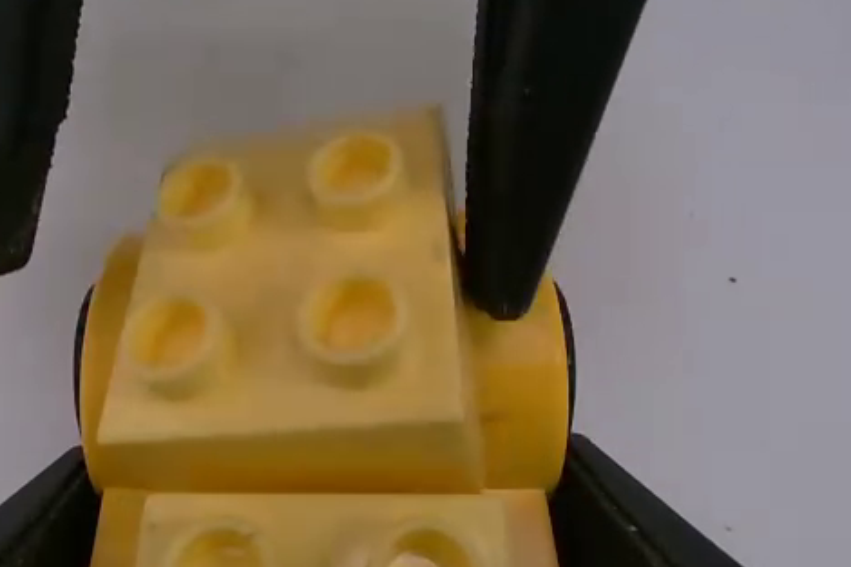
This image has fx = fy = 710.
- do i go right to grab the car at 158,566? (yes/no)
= no
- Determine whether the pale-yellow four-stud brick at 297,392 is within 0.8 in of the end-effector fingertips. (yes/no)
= no
